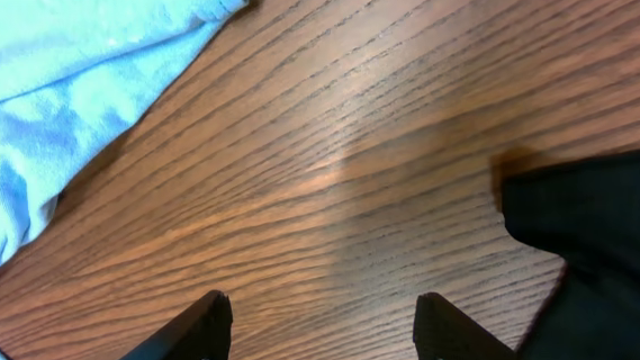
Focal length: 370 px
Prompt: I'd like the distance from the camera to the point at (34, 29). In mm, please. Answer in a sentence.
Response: Measured from the camera, the point at (34, 29) is 193 millimetres away.

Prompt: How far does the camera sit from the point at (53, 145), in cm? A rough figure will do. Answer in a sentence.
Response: The point at (53, 145) sits 20 centimetres from the camera.

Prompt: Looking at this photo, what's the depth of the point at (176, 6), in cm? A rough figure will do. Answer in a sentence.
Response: Measured from the camera, the point at (176, 6) is 17 centimetres away.

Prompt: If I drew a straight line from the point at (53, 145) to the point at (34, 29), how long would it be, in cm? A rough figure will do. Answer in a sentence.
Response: Going straight from the point at (53, 145) to the point at (34, 29) covers 6 centimetres.

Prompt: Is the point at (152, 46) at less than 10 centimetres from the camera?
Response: nope

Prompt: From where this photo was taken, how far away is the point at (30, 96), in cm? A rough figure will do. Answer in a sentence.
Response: Seen from the camera, the point at (30, 96) lies at a depth of 20 centimetres.

